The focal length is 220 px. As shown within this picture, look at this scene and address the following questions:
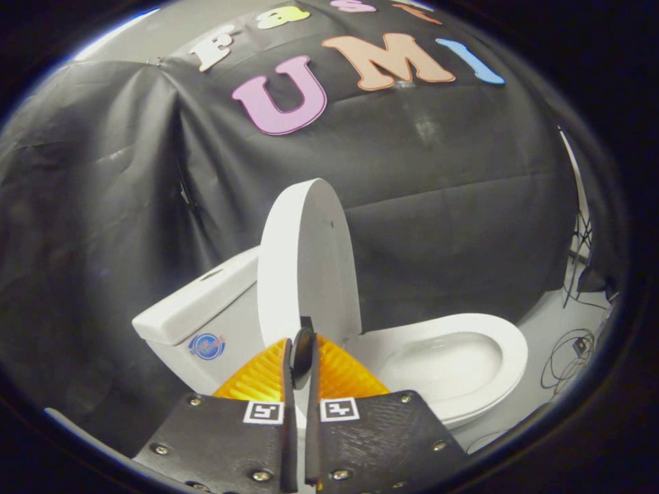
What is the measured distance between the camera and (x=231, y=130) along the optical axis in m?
0.667

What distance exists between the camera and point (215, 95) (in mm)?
618

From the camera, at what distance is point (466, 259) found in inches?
24.05

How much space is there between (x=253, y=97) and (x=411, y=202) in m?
0.676

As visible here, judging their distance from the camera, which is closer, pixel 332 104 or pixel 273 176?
pixel 332 104

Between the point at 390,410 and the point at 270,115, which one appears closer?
the point at 390,410

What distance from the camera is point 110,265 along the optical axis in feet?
1.094

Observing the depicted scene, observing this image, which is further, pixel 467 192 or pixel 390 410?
pixel 467 192

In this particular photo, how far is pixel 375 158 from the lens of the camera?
0.603 m

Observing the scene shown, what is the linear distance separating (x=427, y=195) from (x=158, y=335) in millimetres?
691

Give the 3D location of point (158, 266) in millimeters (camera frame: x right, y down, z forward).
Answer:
(-421, 52, 438)

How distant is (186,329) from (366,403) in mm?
222

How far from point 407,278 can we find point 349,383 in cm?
64.6

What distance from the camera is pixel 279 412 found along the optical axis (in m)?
0.058

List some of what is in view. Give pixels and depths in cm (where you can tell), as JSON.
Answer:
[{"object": "open toilet bowl", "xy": [475, 357]}, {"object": "toilet lid", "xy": [306, 264]}, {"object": "cistern", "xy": [200, 309], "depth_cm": 22.6}]

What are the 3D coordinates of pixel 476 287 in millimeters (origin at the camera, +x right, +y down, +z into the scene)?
(493, 143, 623)

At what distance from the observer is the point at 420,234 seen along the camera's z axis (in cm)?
63.5

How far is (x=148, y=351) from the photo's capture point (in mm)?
348
